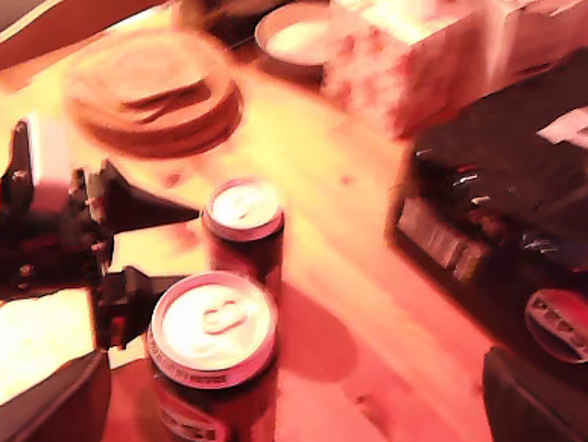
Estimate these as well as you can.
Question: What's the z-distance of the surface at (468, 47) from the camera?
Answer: The depth at the surface at (468, 47) is 727 mm.

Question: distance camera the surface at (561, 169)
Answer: The surface at (561, 169) is at a depth of 556 mm.

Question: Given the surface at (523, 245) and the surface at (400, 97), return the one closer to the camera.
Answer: From the camera's viewpoint, the closer of the surface at (523, 245) and the surface at (400, 97) is the surface at (523, 245).

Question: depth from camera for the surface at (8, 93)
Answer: The distance from the camera to the surface at (8, 93) is 776 mm.

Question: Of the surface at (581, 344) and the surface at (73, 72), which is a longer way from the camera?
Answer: Of the two, the surface at (581, 344) and the surface at (73, 72), the farther is the surface at (73, 72).

